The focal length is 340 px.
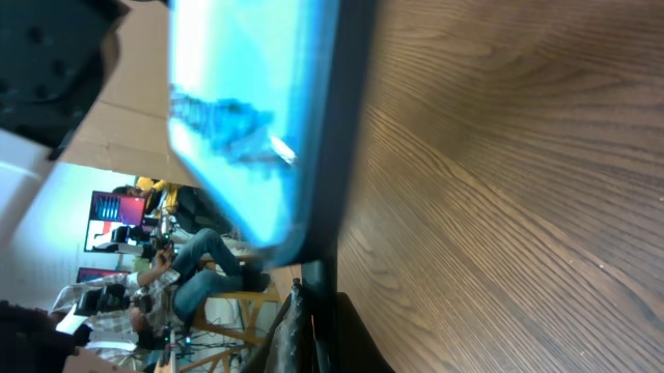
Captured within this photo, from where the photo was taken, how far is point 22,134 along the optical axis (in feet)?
0.50

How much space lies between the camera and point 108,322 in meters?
1.62

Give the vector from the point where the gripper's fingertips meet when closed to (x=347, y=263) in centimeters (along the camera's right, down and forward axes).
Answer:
(2.8, 8.6, 42.5)

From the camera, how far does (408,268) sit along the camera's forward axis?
16.10 inches

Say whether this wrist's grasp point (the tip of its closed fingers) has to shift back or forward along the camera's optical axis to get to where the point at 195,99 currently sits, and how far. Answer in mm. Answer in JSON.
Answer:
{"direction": "back", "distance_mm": 25}

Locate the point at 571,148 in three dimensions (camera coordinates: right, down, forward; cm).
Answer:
(20.0, -3.0, 27.6)

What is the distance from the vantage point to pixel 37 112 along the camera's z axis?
14.8cm

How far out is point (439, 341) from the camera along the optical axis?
352 mm

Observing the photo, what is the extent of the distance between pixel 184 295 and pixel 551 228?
2.07 m

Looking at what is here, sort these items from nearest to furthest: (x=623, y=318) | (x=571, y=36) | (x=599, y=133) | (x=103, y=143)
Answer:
(x=623, y=318), (x=599, y=133), (x=571, y=36), (x=103, y=143)

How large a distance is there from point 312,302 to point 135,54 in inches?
29.03

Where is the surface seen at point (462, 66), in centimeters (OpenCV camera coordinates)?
(15.4, -13.7, 38.9)

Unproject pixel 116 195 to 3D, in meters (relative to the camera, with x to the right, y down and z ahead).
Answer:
(-1.997, 0.096, 3.145)

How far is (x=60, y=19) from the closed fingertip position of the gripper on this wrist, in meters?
0.15

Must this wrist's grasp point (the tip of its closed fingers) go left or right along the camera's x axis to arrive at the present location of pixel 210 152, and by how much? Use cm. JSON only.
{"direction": "left", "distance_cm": 2.1}

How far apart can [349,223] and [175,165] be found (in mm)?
490

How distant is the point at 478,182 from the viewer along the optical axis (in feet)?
1.13

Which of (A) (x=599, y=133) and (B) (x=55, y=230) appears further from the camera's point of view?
(B) (x=55, y=230)

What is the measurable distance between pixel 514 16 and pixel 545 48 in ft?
0.19

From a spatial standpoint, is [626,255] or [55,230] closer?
[626,255]

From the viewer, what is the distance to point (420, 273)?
1.279 feet

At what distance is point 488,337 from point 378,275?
0.551 ft

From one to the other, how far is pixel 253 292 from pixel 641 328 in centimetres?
243.8

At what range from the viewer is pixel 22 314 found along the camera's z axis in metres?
0.26

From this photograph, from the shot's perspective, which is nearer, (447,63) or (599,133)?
(599,133)

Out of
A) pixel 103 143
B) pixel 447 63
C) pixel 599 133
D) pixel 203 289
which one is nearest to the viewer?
pixel 599 133

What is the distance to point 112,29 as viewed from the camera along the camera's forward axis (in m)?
0.14
